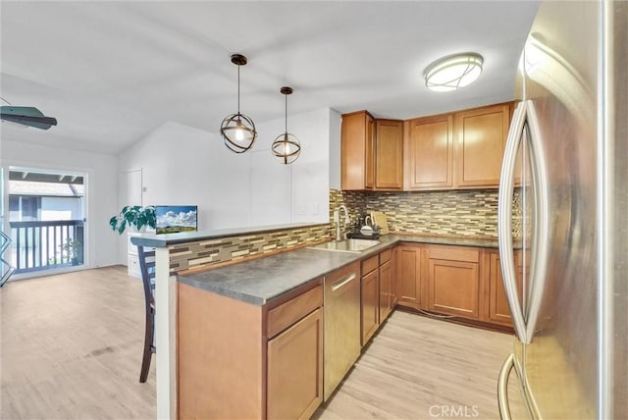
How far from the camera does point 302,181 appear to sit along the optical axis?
10.0 feet

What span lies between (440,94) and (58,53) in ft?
10.8

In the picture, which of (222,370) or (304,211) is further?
(304,211)

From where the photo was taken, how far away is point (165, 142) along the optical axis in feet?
16.1

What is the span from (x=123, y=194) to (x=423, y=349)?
643 centimetres

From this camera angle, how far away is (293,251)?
2.12 meters

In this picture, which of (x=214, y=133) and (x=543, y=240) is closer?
(x=543, y=240)

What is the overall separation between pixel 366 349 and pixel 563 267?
2.00m

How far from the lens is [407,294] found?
2.90m

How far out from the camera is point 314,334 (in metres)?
1.42

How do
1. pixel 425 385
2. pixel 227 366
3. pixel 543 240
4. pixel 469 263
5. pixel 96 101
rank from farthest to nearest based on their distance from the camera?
pixel 96 101
pixel 469 263
pixel 425 385
pixel 227 366
pixel 543 240

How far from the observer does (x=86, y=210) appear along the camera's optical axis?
5238 mm

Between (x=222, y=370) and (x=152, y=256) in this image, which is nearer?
(x=222, y=370)

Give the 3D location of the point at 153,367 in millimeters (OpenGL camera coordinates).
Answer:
(-1257, -1234, -1990)

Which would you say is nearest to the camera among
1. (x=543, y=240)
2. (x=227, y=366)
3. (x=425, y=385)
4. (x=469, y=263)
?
(x=543, y=240)

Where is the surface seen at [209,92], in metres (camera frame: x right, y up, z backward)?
(-1.07, 1.20, -2.60)

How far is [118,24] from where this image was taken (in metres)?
1.66

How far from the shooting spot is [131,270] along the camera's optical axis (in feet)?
15.4

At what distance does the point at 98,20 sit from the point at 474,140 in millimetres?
3388

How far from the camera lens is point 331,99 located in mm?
2656

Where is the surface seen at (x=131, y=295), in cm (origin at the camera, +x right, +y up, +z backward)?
(-261, -123, -364)

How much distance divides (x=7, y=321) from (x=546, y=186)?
4.69 meters

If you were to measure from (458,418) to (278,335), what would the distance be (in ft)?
4.25
